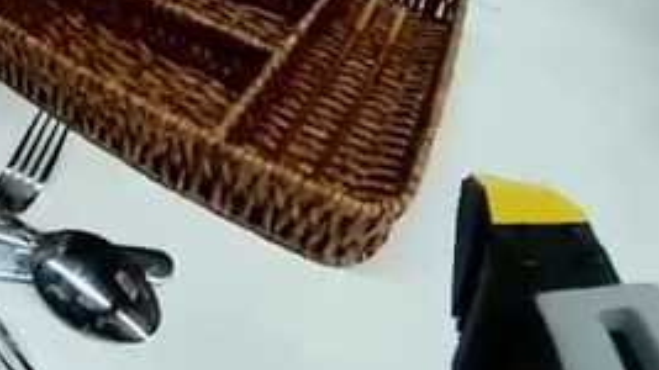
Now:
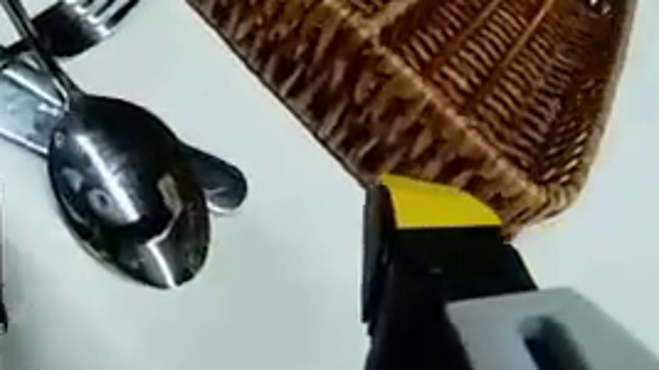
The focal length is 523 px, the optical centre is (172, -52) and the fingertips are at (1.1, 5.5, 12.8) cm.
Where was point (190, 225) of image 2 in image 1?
[145, 299]
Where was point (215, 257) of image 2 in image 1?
[167, 313]
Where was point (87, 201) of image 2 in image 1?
[73, 304]
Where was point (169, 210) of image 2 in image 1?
[127, 294]
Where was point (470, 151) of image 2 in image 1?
[311, 196]
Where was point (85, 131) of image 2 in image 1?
[52, 257]
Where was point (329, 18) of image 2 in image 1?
[186, 135]
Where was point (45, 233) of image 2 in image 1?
[48, 330]
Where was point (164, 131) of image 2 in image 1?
[103, 242]
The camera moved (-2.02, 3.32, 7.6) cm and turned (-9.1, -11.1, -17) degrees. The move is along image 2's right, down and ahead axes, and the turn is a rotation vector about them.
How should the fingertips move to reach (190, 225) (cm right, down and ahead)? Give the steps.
Same point in image 1: (145, 299)
Lens distortion: too large to triangulate
Estimated depth: about 14.5 cm
Right of the camera: about 0.5 cm
Down from the camera: about 8.6 cm
Offset = (right, down, depth) - fingertips = (0.5, 8.6, 14.5) - (1.1, 5.5, 12.8) = (-0.6, 3.1, 1.7) cm
If I closed now, would that point be between the fingertips? no
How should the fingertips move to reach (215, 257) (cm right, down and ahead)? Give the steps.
Same point in image 1: (167, 313)
Lens distortion: too large to triangulate
Estimated depth: about 14.2 cm
Right of the camera: about 1.3 cm
Down from the camera: about 9.7 cm
Offset = (right, down, depth) - fingertips = (1.3, 9.7, 14.2) - (1.1, 5.5, 12.8) = (0.2, 4.2, 1.4) cm
If I closed now, would that point be between the fingertips? no
